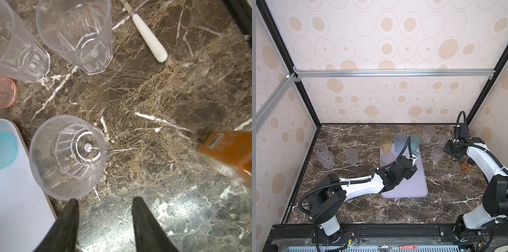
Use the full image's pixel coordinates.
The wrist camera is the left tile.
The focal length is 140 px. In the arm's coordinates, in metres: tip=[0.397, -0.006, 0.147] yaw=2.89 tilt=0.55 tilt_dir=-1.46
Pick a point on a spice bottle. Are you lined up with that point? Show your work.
Spice bottle: at (244, 159)
Going straight down, the gripper lands at: (121, 162)
Offset right in the picture ≈ 0.115 m
Offset up in the picture ≈ 0.022 m
Picture right, in the arm's axes = (cos(yaw), sin(yaw)) = (cos(2.89), sin(2.89)) = (-0.969, 0.249)
Picture up, in the arm's axes = (-sin(yaw), cos(yaw)) = (-0.249, -0.969)
Move = offset right × picture right + offset up × picture up = 0.115 × (-0.969, 0.249) + 0.022 × (-0.249, -0.969) = (-0.117, 0.007) m
New position = tip + move = (0.397, -0.006) + (-0.117, 0.007) = (0.280, 0.001) m
Distance to move = √((-0.117)² + 0.007²) = 0.117 m
Lined up (within 0.02 m)? 0.117 ≥ 0.02, so no
